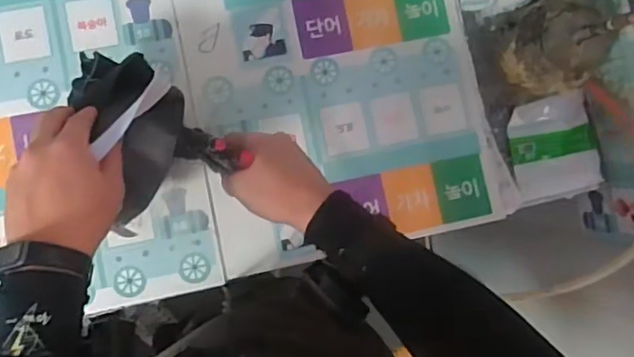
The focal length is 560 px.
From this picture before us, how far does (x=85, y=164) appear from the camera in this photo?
1.408ft

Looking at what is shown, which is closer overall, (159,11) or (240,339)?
(240,339)

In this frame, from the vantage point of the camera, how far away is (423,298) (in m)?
0.512

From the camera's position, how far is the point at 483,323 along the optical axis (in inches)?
19.41

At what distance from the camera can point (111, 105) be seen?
52.3 centimetres

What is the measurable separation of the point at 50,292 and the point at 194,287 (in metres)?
0.356

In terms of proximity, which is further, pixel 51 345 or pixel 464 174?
pixel 464 174

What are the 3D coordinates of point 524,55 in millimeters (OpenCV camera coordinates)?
(265, -159, 734)

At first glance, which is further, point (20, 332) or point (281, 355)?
point (281, 355)

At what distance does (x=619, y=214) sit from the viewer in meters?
0.845

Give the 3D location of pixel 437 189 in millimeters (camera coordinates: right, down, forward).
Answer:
(166, 14, 797)

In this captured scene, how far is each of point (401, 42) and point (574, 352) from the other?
0.733 meters

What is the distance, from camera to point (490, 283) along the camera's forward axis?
1.209 m

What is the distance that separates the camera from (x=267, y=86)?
75.5cm

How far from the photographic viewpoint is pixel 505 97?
2.667 ft

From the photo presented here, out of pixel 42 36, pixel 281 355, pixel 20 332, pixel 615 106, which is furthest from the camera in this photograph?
pixel 615 106

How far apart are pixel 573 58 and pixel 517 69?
0.069 meters

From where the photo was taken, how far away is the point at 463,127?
810 millimetres

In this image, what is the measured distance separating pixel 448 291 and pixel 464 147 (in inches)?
13.54

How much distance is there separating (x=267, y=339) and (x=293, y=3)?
17.66 inches

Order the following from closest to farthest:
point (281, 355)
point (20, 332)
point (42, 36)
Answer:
point (20, 332), point (281, 355), point (42, 36)

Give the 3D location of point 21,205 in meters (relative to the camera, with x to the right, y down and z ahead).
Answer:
(-0.223, 0.021, 0.409)

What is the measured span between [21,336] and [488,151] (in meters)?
0.640
